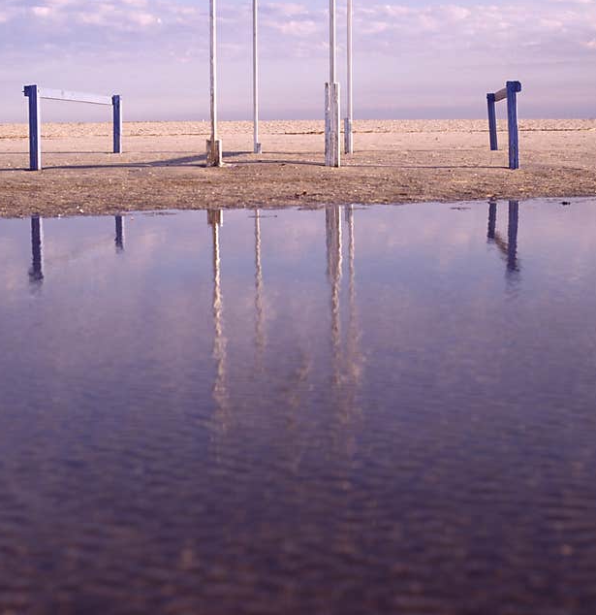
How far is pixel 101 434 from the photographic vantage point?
393 cm

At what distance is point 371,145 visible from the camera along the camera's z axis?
87.5ft

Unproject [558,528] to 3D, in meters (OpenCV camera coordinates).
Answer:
(0.70, 0.59, 3.00)

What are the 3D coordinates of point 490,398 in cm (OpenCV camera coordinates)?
(76, 36, 441)

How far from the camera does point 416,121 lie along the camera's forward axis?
60806 mm

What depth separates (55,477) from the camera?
136 inches

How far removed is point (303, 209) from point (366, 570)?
35.8ft

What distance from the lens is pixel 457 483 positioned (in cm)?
335

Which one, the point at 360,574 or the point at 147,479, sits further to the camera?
the point at 147,479

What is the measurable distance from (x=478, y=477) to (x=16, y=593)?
1453 mm

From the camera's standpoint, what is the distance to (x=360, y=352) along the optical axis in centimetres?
531

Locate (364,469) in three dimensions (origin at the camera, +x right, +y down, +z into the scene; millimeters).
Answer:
(209, 508, 3495)

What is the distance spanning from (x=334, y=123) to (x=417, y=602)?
16785mm

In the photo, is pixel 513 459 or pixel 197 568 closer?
pixel 197 568

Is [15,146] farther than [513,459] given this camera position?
Yes

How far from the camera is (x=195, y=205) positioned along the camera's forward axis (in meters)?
14.1

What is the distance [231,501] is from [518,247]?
261 inches

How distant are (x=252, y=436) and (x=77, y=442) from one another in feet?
1.98

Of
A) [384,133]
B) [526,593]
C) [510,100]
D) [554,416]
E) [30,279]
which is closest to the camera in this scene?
[526,593]

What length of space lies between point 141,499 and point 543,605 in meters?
1.23

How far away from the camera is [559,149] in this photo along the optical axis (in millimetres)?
23197

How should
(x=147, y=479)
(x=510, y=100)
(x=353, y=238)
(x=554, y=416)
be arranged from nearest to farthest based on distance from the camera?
(x=147, y=479), (x=554, y=416), (x=353, y=238), (x=510, y=100)

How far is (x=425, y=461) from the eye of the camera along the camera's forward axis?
11.7 ft
